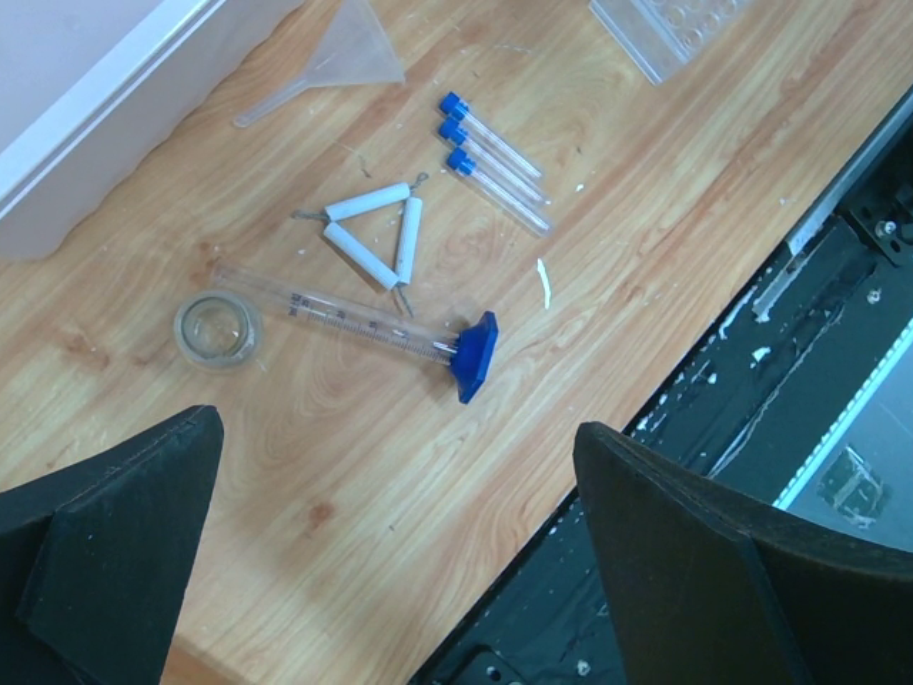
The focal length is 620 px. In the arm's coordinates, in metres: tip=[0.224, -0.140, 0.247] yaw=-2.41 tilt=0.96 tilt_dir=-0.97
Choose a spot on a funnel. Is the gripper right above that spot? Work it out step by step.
Funnel: at (354, 60)
Spot straight below the gripper: (329, 405)
Offset right in the picture ≈ 0.008 m
Offset up in the picture ≈ 0.214 m
Picture right, in the arm's axes = (cos(yaw), sin(yaw)) = (cos(-2.41), sin(-2.41)) = (-0.744, -0.668)
Picture up, in the arm's axes = (-sin(yaw), cos(yaw)) = (0.668, -0.744)
Move = offset right * picture right + offset up * picture up = 0.008 * (-0.744, -0.668) + 0.214 * (0.668, -0.744) = (0.137, -0.165) m
Target = tip + move = (0.224, -0.140) + (0.137, -0.165) = (0.361, -0.305) m
Length of the move = sqrt(0.137^2 + (-0.165)^2) = 0.214 m
Lined up (within 0.02 m)? 0.214 >= 0.02, so no
